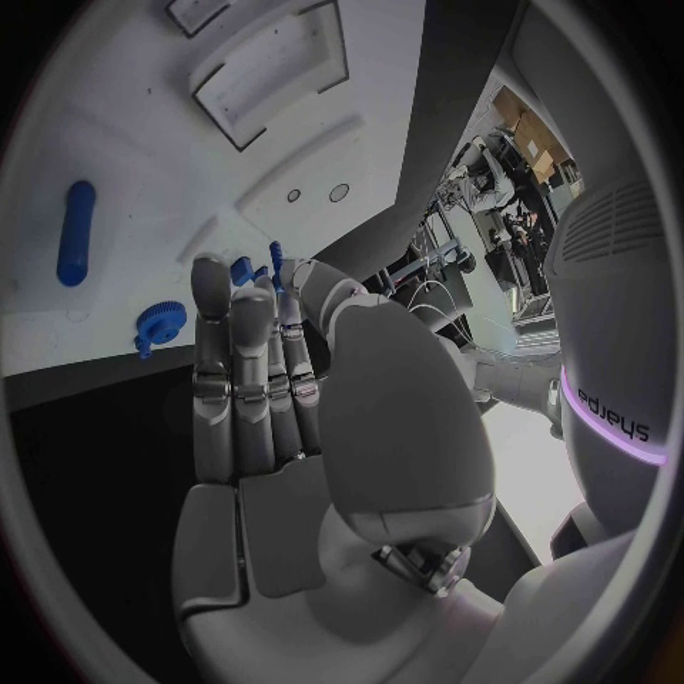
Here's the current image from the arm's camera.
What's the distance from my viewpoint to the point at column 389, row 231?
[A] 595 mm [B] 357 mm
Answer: B
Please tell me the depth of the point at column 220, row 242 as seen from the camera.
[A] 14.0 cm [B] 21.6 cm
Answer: A
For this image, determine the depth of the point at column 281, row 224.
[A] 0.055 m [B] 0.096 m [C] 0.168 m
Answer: C
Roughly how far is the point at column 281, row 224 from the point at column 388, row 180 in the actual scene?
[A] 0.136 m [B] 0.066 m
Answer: A
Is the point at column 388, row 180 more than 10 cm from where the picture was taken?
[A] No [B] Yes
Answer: B
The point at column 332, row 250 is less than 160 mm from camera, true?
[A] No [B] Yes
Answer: A
